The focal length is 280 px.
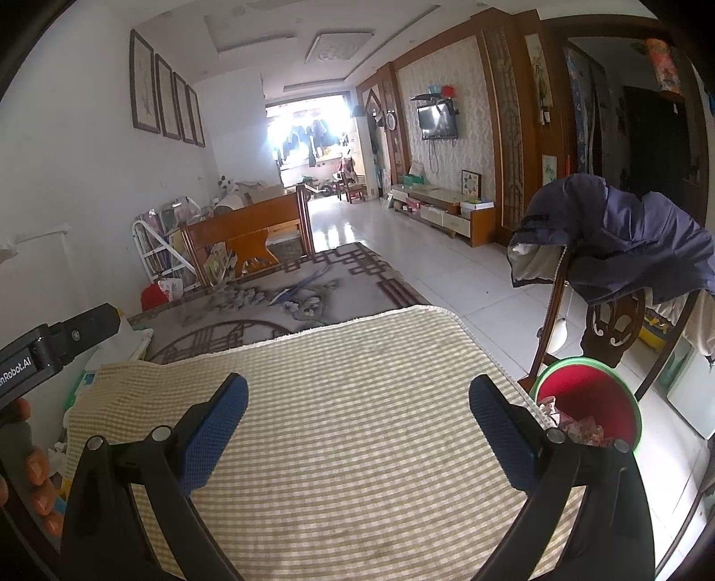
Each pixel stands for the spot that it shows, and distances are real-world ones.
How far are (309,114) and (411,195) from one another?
307.5cm

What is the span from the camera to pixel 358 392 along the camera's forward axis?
0.35 m

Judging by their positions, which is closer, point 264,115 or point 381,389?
point 381,389

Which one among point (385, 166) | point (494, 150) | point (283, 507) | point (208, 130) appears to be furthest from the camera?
point (385, 166)

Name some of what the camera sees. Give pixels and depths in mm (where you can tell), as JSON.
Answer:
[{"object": "chair", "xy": [612, 322]}, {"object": "cloth", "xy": [349, 429], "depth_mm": 305}, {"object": "bin", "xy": [586, 402]}]

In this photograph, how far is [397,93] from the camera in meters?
3.21

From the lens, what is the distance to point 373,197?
497.5 centimetres

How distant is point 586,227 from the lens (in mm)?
436

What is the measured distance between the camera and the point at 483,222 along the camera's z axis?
7.976ft

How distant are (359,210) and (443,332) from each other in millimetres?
4273

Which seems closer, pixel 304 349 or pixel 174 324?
pixel 304 349

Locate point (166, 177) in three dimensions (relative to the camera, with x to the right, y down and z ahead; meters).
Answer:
(-1.271, -0.819, 1.352)

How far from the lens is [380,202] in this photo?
4.63 metres

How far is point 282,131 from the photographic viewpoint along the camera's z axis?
4.50 metres

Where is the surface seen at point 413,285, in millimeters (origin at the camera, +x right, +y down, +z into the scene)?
(426, -119, 2077)

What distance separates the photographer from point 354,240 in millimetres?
3152

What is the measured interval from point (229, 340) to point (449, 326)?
0.42 metres

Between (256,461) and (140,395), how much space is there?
11.96 inches
